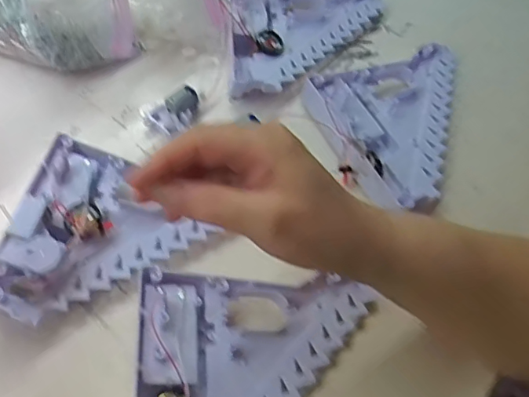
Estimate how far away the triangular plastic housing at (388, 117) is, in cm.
43.0
